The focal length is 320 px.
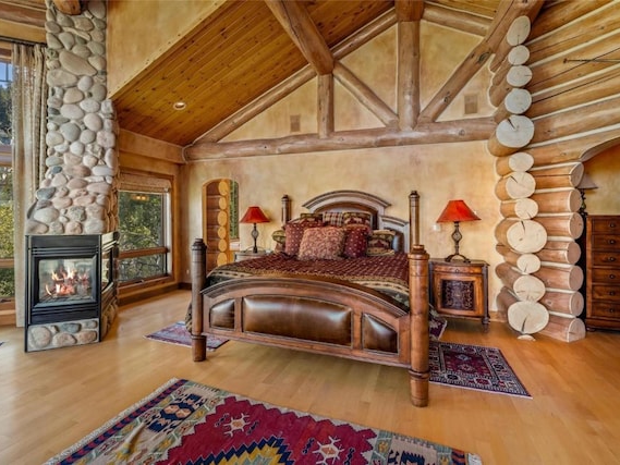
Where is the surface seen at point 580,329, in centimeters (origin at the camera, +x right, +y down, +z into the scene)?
(289, 104, 343)

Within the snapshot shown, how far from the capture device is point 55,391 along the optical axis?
2.45 metres

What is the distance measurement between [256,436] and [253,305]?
1.03 metres

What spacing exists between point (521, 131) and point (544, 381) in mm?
2555

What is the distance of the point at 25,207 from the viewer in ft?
12.6

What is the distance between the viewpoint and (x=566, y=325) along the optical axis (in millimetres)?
3406

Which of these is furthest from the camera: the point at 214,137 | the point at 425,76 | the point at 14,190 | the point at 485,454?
the point at 214,137

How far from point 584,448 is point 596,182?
11.4 feet

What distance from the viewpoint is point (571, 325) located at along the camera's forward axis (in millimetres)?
3381

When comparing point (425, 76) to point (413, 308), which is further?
point (425, 76)

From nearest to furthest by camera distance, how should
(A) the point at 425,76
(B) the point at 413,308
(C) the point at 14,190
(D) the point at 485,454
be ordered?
(D) the point at 485,454
(B) the point at 413,308
(C) the point at 14,190
(A) the point at 425,76

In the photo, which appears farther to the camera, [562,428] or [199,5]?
[199,5]

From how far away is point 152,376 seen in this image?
2711 millimetres

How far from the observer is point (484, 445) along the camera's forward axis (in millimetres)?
1891

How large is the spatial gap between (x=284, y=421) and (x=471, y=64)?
190 inches

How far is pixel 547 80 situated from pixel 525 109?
0.37m

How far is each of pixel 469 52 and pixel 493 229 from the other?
2.47m

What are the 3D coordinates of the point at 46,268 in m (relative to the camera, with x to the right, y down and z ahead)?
(-2.81, 0.38, 3.37)

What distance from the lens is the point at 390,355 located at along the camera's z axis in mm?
2331

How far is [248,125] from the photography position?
5550 millimetres

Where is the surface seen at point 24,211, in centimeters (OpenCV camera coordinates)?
(-347, -25, 385)

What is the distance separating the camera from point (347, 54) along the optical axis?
497 centimetres
